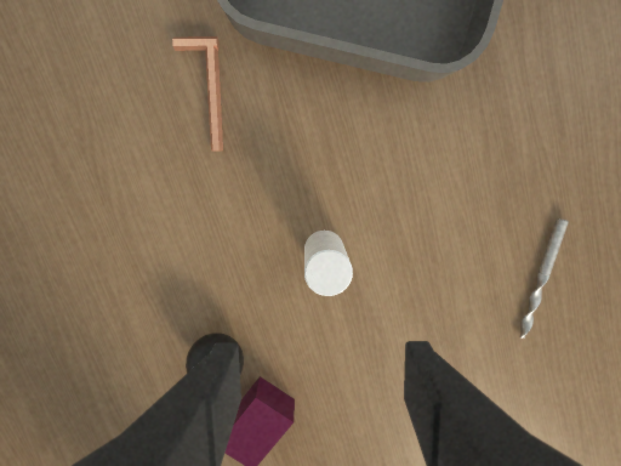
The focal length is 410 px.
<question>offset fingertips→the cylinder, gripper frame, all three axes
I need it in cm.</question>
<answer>Right: 0.4 cm; up: 0.3 cm; forward: 11.0 cm.</answer>
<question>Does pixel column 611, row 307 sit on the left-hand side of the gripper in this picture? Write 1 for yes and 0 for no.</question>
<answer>0</answer>
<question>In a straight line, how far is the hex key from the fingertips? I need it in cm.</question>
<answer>20.4 cm.</answer>
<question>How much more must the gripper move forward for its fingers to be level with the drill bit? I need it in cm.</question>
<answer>16.5 cm.</answer>
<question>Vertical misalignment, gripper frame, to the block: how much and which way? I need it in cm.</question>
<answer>Down: 12.2 cm.</answer>
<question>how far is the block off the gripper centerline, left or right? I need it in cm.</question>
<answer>Left: 4.2 cm.</answer>
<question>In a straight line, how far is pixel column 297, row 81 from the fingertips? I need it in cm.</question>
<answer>20.0 cm.</answer>
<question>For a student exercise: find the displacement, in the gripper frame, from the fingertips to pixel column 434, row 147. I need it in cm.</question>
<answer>Right: 7.8 cm; up: 6.9 cm; forward: 16.9 cm.</answer>
